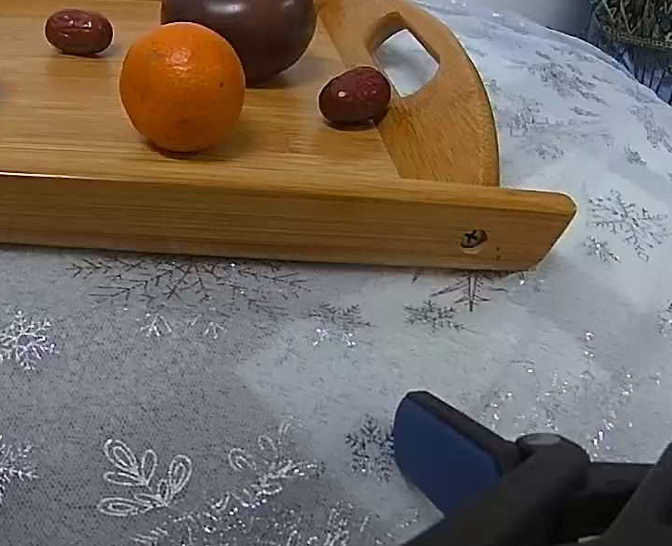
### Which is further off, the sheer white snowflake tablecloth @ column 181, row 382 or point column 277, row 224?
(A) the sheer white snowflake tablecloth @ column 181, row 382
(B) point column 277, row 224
(B) point column 277, row 224

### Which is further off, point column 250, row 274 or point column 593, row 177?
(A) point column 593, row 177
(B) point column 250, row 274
(A) point column 593, row 177

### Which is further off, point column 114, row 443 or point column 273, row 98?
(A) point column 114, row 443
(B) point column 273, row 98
(B) point column 273, row 98

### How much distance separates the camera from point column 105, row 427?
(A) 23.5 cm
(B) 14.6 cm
(B) 14.6 cm

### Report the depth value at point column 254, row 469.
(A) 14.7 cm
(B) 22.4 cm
(A) 14.7 cm

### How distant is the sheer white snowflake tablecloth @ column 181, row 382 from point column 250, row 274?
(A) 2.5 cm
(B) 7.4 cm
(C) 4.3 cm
(C) 4.3 cm

